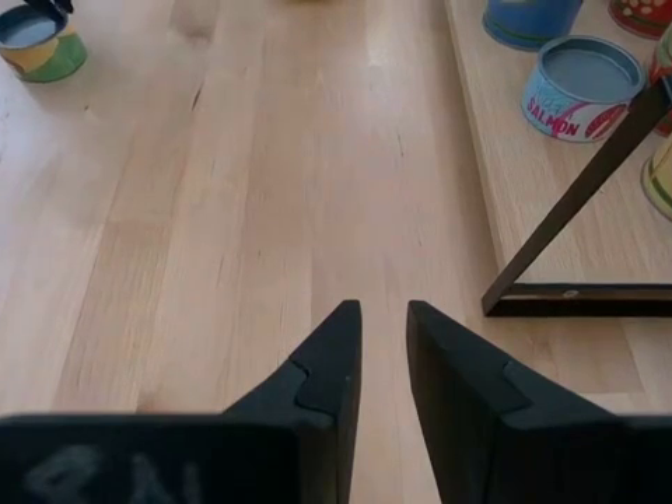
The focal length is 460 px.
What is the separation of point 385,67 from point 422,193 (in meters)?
0.144

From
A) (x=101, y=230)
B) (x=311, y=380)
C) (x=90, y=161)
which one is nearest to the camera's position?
(x=311, y=380)

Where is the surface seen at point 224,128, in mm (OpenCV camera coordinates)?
(-88, -98, 359)

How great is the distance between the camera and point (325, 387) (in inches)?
2.56

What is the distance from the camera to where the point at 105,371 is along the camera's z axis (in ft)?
0.833

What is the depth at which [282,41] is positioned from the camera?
420 millimetres

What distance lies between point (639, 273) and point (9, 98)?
481 millimetres

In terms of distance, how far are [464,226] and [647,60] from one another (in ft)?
0.641

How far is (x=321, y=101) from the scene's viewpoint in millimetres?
375

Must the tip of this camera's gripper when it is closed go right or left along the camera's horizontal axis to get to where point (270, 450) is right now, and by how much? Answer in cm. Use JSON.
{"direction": "left", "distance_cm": 1.8}

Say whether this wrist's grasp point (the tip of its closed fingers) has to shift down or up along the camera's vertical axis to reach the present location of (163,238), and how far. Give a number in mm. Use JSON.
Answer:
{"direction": "up", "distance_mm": 27}

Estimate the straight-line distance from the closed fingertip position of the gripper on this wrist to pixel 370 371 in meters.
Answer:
0.152

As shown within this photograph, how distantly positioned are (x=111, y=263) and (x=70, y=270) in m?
0.025

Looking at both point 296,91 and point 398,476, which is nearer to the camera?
point 398,476

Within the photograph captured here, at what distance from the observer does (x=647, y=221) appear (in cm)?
26.1

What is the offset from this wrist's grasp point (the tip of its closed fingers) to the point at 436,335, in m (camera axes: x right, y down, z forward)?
(0.006, -0.003, -0.023)

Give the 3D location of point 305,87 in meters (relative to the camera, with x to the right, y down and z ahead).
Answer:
(-0.025, -0.140, 0.385)

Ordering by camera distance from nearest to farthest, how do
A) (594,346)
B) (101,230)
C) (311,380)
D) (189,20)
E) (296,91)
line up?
(311,380) < (594,346) < (101,230) < (296,91) < (189,20)

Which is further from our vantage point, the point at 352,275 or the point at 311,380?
the point at 352,275

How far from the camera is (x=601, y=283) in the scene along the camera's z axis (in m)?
0.243

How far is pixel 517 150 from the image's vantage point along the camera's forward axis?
28.9cm

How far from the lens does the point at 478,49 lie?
34.4 cm

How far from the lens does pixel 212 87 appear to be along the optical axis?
0.385 meters

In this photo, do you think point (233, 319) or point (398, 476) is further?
point (233, 319)

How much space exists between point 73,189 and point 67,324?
0.108 meters

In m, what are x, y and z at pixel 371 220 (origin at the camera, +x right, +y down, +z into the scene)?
(0.025, -0.021, 0.309)

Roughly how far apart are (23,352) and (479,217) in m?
0.293
